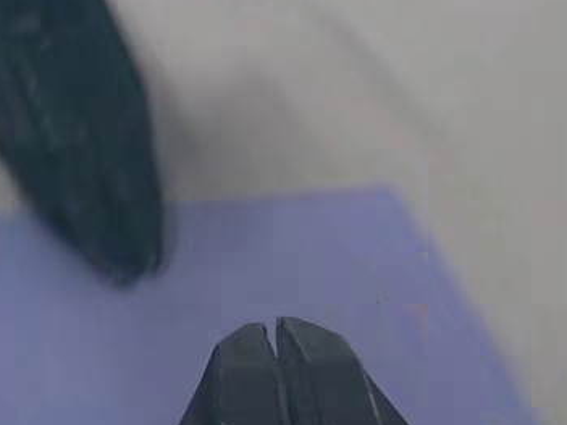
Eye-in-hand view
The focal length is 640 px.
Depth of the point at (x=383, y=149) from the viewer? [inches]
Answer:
Approx. 7.0in.
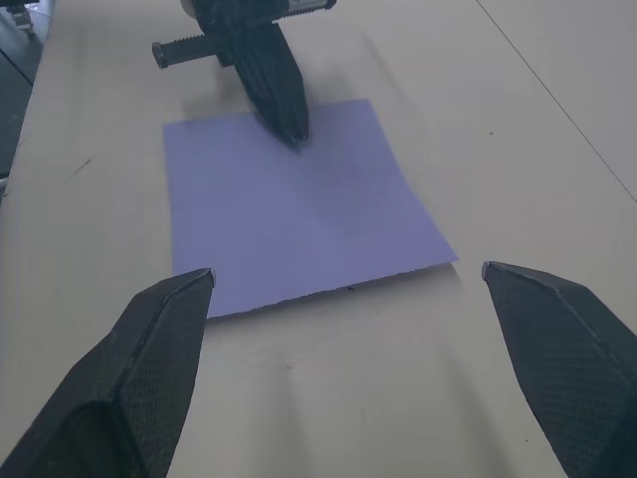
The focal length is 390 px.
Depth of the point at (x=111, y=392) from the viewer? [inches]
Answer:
Approx. 2.2in.
